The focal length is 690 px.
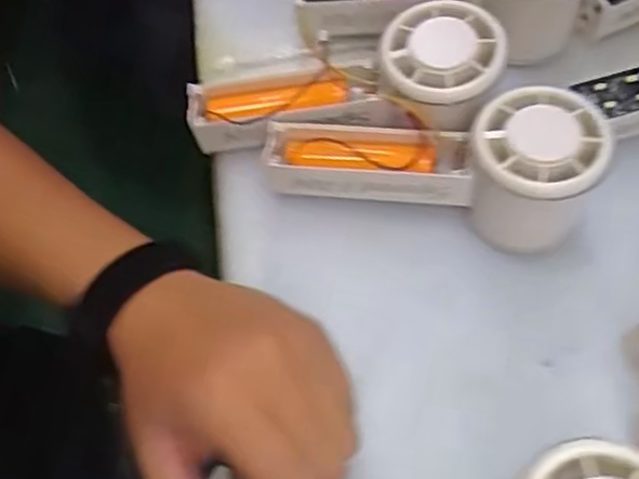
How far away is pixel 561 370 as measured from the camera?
315mm

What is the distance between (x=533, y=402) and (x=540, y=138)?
0.116 m

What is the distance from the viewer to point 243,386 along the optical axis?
0.238 metres

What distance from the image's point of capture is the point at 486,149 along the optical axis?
301 millimetres

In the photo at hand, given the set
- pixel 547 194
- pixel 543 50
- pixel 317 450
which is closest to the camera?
pixel 317 450

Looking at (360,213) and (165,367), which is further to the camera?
(360,213)

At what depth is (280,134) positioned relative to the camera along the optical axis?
0.338m

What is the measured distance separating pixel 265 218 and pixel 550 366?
0.154 meters

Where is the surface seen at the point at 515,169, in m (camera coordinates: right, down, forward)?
(0.083, -0.030, 0.294)

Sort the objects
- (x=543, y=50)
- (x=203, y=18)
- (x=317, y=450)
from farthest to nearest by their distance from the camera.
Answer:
(x=203, y=18)
(x=543, y=50)
(x=317, y=450)

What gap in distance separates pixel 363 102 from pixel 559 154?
9.3 centimetres

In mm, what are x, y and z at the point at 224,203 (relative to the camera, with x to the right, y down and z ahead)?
(-50, -19, 359)

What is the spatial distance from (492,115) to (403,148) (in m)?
0.044

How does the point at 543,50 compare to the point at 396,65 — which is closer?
the point at 396,65

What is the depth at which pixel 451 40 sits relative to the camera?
319mm

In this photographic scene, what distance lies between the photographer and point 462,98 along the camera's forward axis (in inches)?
12.28

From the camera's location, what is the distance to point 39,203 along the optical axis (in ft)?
1.145

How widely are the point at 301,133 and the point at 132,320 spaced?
12.3cm

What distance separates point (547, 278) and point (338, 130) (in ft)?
0.400

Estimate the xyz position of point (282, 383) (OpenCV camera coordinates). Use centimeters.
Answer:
(-1.3, 5.1, 24.5)

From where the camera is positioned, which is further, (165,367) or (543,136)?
(543,136)

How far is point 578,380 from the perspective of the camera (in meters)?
0.313

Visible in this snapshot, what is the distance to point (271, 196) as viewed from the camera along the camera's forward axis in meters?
0.354
